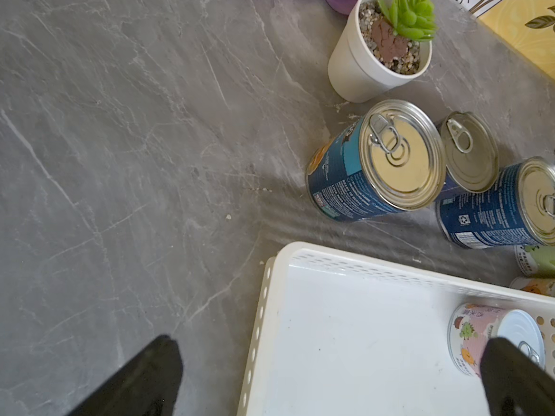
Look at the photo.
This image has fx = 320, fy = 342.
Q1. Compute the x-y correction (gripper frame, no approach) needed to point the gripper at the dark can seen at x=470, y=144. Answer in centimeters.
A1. Shift 13.6 centimeters to the right and 2.3 centimeters down.

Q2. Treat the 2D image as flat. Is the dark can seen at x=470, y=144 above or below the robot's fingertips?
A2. In the 2D image, the dark can seen at x=470, y=144 is above the robot's fingertips.

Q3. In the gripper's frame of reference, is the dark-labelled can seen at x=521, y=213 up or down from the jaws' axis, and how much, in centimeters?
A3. Move the gripper 8.0 centimeters down.

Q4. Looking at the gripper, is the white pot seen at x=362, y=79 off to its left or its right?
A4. Right, that's it.

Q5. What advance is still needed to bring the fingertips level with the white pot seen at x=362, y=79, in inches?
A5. Around 10.6 inches forward.

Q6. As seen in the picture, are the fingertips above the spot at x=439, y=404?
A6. Yes.

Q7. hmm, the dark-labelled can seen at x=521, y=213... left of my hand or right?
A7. Going by the photo, right.

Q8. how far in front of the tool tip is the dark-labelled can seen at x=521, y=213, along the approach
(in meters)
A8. That'd be 0.193 meters.

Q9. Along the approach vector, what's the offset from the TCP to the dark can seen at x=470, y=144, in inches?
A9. About 8.4 inches along the axis.

